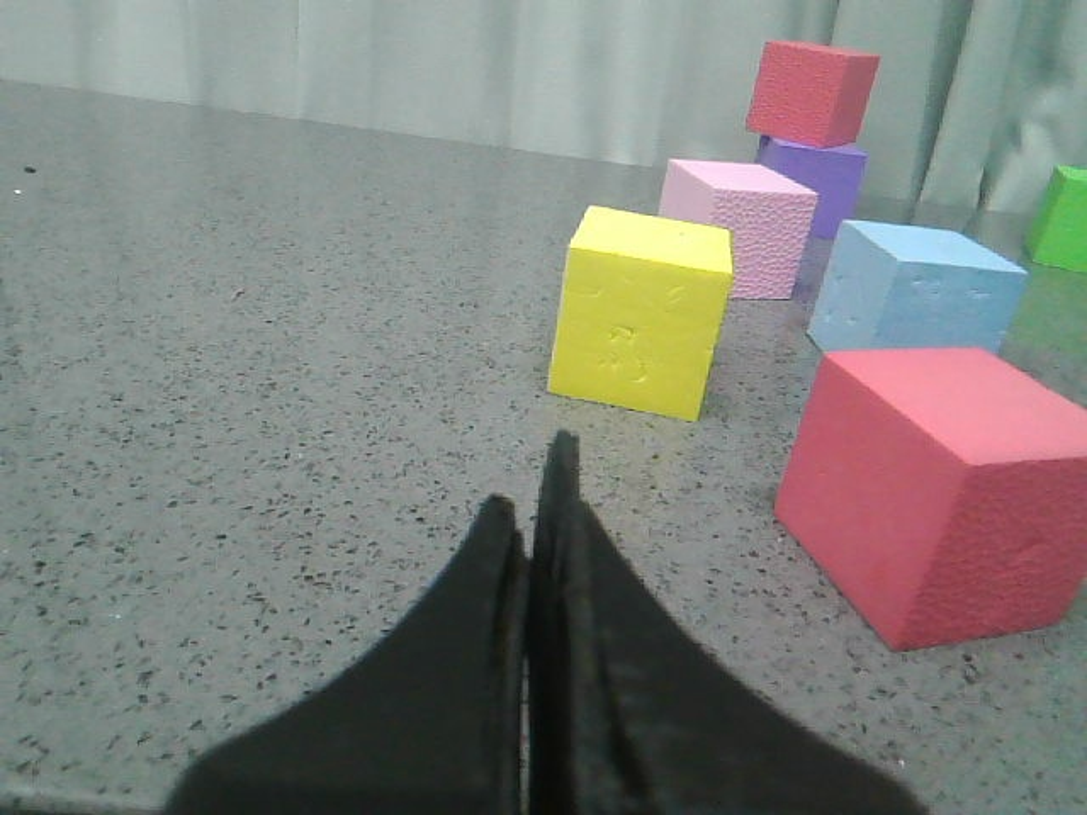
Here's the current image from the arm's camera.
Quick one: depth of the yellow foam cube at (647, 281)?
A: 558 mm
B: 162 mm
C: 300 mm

C

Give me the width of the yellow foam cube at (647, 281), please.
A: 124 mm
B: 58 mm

B

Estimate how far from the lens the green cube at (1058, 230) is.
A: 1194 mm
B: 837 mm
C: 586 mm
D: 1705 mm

C

